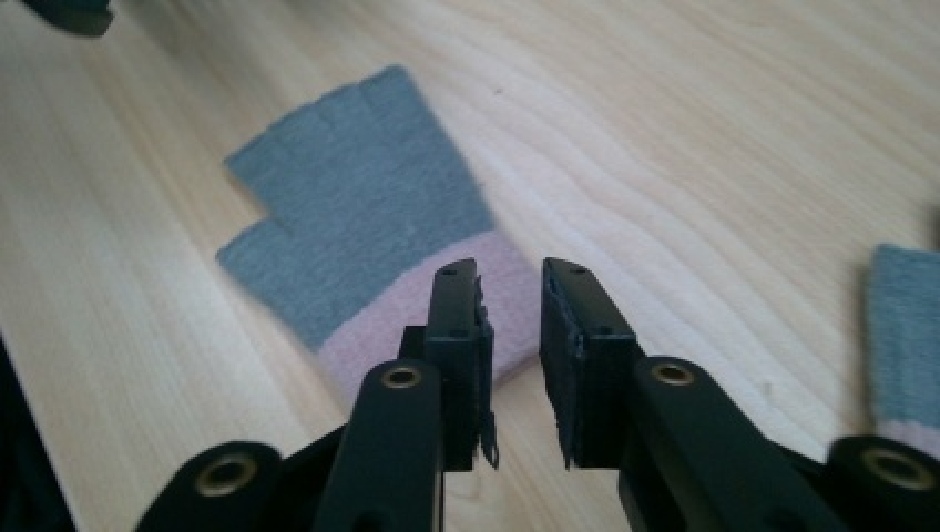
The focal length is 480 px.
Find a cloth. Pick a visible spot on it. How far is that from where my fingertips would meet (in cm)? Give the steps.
Where the fingertips would meet: pixel (507, 293), depth ~ 11.2 cm
Cloth: pixel (353, 171), depth ~ 20.9 cm
Ahead = object depth - fingertip depth = 20.9 - 11.2 = 9.7 cm
Right of the fingertips ~ -5.9 cm
Down from the fingertips ~ -4.7 cm
Total distance = sqrt(ahead**2 + right**2 + down**2) = sqrt(9.7**2 + (-5.9)**2 + (-4.7)**2) = 12.3 cm
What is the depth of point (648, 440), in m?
0.065
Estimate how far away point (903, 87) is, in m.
0.212
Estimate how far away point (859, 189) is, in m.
0.195
